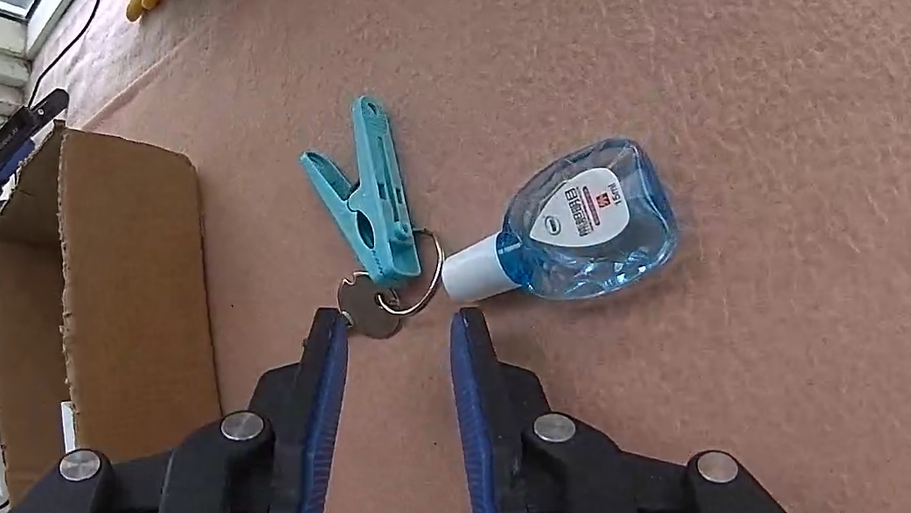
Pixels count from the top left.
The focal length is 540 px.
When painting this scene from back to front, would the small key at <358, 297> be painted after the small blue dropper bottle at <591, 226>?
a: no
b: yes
a
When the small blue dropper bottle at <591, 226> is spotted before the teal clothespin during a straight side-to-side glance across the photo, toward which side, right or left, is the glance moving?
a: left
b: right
a
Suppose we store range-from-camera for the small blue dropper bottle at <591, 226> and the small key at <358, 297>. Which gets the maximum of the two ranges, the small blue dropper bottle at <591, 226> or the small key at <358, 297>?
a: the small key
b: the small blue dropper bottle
a
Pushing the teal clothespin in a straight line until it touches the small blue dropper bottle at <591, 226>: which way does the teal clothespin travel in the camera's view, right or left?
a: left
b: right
b
